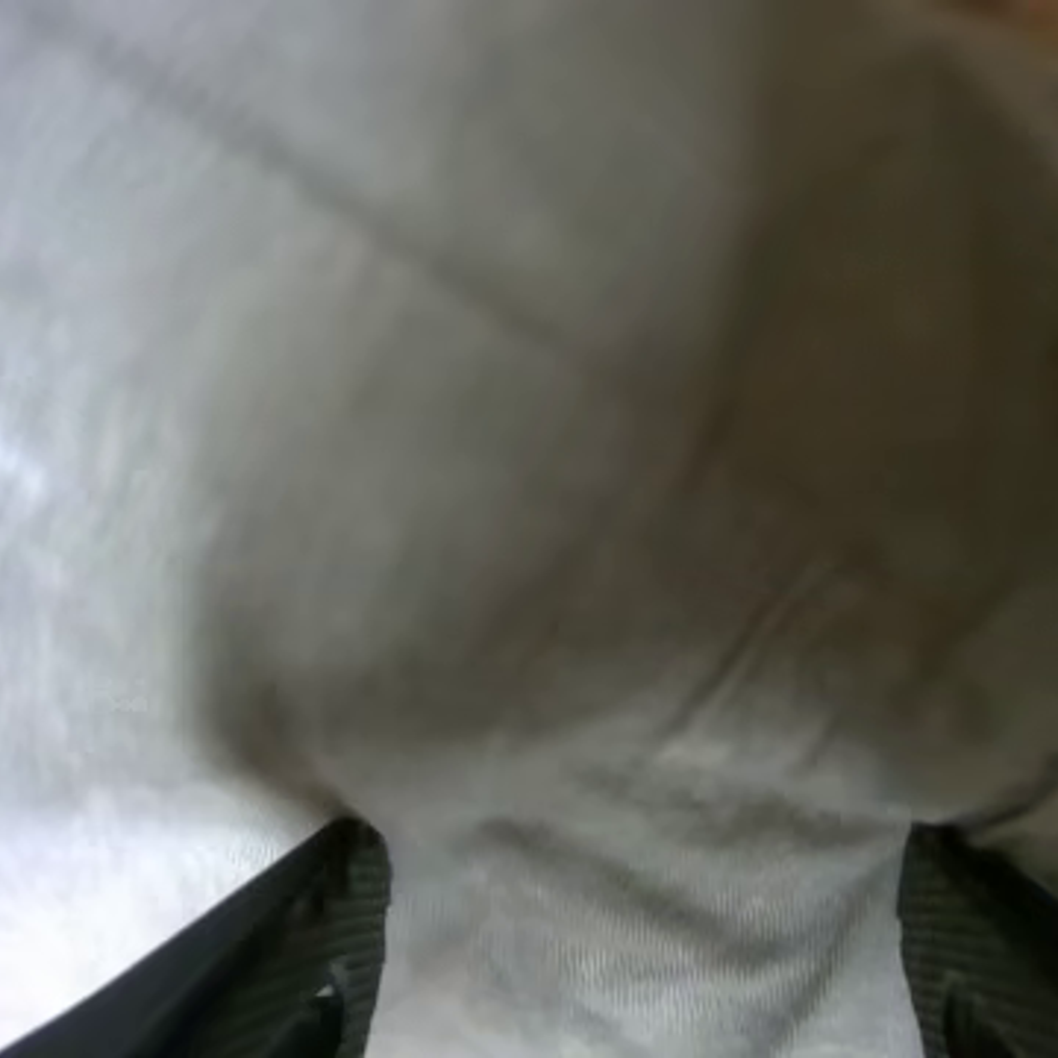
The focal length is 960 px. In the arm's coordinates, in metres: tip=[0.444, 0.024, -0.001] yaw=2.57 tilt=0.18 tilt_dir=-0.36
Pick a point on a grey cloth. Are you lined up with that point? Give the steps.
Grey cloth: pixel (630, 436)
Going straight down, the gripper lands at: (650, 840)
Error right in the picture ≈ -0.002 m
Error up in the picture ≈ 0.044 m
Picture right, in the arm's axes = (cos(yaw), sin(yaw)) = (cos(2.57), sin(2.57)) = (-0.841, 0.541)
Picture up, in the arm's axes = (-sin(yaw), cos(yaw)) = (-0.541, -0.841)
Move = error right · picture right + error up · picture up = -0.002 · (-0.841, 0.541) + 0.044 · (-0.541, -0.841) = (-0.022, -0.038) m
Target = tip + move = (0.444, 0.024) + (-0.022, -0.038) = (0.422, -0.014) m
Distance to move = √((-0.022)² + (-0.038)²) = 0.044 m
Lined up (within 0.02 m)? 0.044 ≥ 0.02, so no
